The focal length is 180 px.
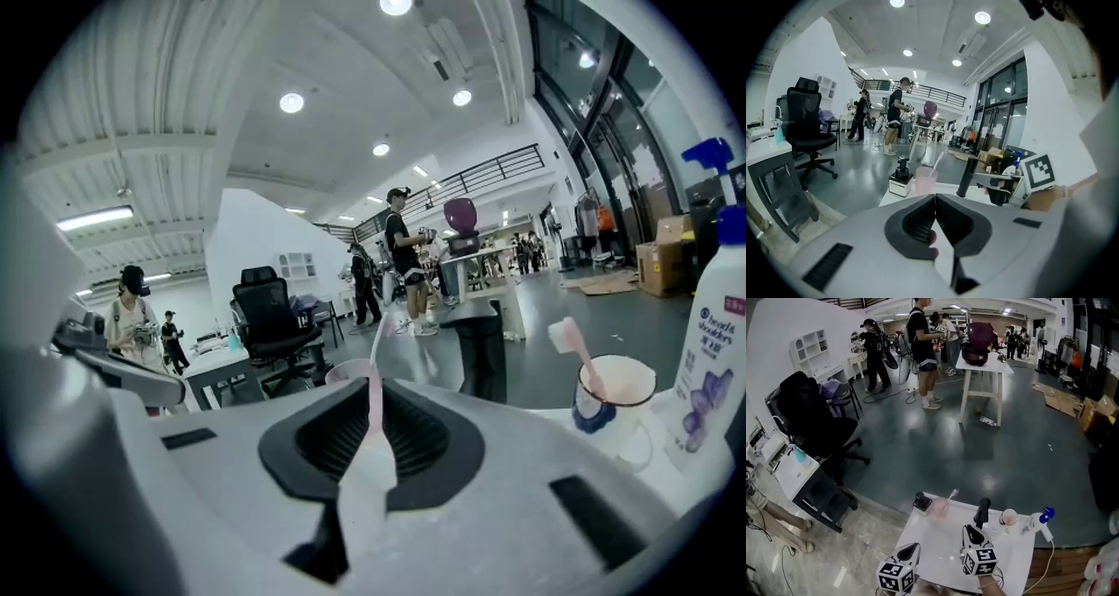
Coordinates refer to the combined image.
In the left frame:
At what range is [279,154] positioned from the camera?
14.704 feet

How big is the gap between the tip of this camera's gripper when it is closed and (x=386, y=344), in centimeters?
193.8

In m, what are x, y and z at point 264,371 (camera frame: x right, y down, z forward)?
(-1.262, 0.920, 1.700)

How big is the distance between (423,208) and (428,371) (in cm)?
622.2

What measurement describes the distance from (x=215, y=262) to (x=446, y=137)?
24.632 feet

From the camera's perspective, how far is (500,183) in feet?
12.707

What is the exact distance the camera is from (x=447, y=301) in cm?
308.6

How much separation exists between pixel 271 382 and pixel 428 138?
25.516 ft

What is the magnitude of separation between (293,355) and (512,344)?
68.47 inches

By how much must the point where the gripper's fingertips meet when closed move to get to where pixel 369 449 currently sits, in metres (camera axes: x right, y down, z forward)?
(-0.001, 0.168, 0.088)

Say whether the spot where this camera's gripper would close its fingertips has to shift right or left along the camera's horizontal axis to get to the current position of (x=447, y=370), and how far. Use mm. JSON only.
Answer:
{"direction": "right", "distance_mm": 514}

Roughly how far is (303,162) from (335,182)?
1.839 meters

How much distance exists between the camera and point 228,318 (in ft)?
7.378

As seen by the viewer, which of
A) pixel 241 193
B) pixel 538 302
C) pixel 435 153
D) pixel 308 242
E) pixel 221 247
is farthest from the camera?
pixel 435 153

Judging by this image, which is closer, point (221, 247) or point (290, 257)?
point (221, 247)

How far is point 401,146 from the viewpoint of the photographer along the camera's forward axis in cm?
533.1

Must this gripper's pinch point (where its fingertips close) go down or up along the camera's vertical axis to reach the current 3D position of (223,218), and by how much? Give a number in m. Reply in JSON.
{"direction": "up", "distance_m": 1.450}

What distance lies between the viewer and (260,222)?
335.6 centimetres

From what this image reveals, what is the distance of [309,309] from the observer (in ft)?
4.984

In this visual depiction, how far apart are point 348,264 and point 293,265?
1824 mm

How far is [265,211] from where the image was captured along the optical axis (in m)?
3.523

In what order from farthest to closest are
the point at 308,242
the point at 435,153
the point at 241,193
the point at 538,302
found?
1. the point at 435,153
2. the point at 308,242
3. the point at 241,193
4. the point at 538,302

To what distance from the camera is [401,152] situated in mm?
5582

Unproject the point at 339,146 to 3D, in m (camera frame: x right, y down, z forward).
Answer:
(-1.242, -5.019, 4.943)

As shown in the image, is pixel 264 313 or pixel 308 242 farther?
pixel 308 242

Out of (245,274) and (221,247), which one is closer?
(245,274)

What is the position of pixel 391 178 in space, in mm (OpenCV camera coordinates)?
(682, -4710, 6542)
